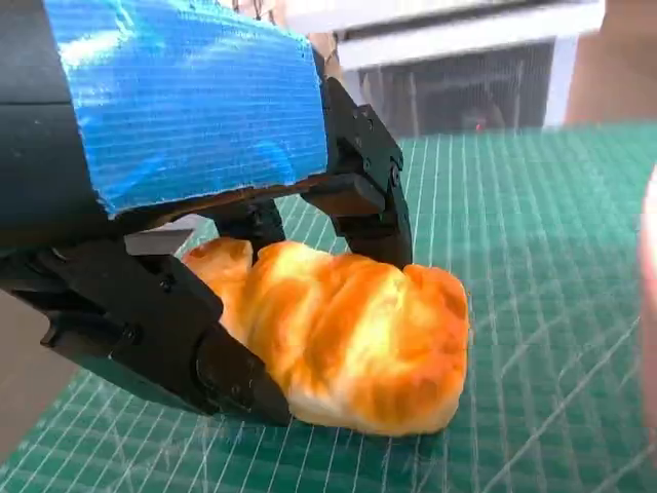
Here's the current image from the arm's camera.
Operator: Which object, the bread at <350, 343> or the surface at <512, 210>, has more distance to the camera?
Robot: the surface at <512, 210>
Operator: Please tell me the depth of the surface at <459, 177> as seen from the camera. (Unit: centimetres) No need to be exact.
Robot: 28 centimetres
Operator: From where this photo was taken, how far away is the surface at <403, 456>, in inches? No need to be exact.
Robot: 5 inches
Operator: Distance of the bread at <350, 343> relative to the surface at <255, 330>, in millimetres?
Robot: 31 millimetres
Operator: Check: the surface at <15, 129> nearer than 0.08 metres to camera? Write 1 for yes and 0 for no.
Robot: 1
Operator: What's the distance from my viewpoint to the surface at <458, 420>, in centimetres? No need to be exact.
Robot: 14 centimetres
